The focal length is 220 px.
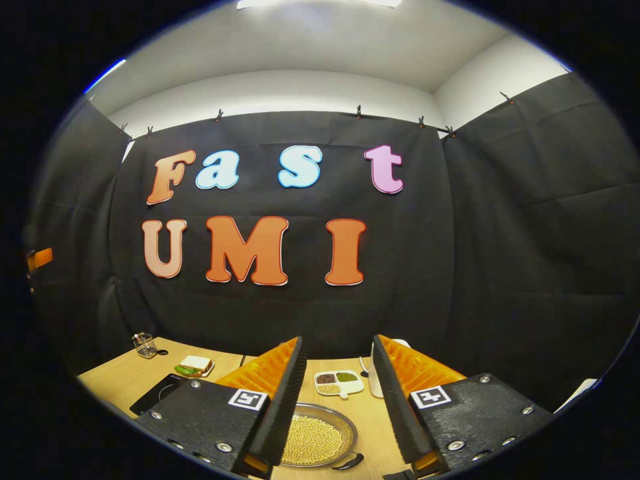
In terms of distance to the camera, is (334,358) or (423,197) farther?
(423,197)

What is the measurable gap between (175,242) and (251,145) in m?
0.627

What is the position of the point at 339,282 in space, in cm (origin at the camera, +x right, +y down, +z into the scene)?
(7.9, 19.6, 85.0)

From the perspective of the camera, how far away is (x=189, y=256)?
804 millimetres

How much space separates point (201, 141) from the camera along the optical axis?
91.0 cm

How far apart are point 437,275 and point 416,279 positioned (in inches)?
4.59

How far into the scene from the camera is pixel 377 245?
883 millimetres

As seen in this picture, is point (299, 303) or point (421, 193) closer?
point (299, 303)

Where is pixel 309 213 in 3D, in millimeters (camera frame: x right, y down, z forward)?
(-46, -125, 865)

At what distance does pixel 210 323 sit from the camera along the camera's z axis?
2.557 feet

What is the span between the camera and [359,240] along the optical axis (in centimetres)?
88.0

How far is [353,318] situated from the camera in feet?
2.752

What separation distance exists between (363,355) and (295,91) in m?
2.311

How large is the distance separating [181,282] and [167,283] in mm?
87

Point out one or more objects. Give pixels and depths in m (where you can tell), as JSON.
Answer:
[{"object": "black induction cooktop", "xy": [157, 395]}, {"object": "plate", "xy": [209, 371], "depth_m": 0.549}, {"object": "shallow metal pot", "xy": [317, 440]}, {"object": "small glass jar", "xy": [144, 345]}]

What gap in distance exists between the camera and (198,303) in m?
0.784

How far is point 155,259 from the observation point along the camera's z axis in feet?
2.599
